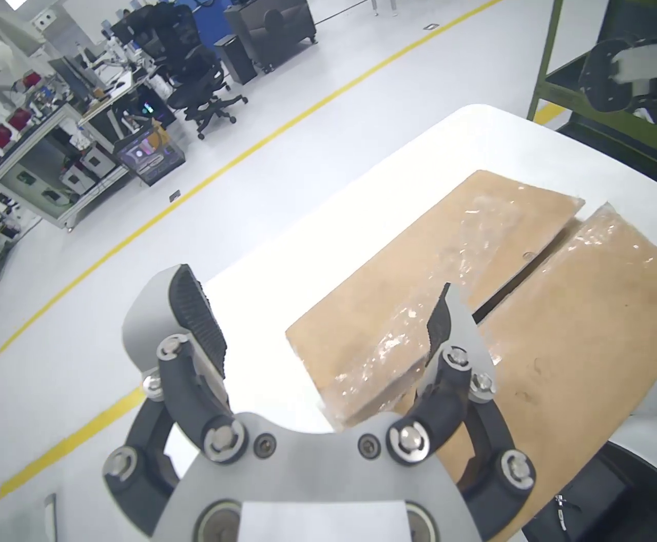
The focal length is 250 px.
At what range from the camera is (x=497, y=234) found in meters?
0.247

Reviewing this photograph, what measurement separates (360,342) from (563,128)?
4.998 feet

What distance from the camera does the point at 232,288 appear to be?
56.7cm

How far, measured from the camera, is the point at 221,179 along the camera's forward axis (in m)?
2.047

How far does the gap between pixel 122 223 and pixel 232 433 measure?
2.943 metres

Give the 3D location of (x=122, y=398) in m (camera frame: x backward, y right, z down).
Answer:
(-1.295, -1.096, 0.692)

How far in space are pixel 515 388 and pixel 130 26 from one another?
377.7 cm

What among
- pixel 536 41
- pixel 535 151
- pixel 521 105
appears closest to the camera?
pixel 535 151

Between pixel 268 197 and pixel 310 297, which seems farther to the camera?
pixel 268 197

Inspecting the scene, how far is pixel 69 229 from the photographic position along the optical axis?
2671 mm

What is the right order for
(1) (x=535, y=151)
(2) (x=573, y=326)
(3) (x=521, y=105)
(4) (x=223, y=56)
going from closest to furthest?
1. (2) (x=573, y=326)
2. (1) (x=535, y=151)
3. (3) (x=521, y=105)
4. (4) (x=223, y=56)

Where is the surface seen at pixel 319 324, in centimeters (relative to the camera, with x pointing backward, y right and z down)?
(-27.2, 0.0, 5.6)

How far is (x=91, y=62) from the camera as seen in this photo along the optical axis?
3.806 metres

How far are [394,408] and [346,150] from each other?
178.0cm

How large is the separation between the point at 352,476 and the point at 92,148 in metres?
3.599

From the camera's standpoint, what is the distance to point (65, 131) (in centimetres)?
257.6

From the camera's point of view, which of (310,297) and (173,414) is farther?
(310,297)

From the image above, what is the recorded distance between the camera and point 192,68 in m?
2.407

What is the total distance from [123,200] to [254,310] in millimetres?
2928

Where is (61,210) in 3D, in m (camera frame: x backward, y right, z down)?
(-2.534, -2.871, -0.704)

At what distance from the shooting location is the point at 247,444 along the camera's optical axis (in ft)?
0.202

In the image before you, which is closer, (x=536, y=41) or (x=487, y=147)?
(x=487, y=147)

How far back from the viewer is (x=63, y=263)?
2343 mm
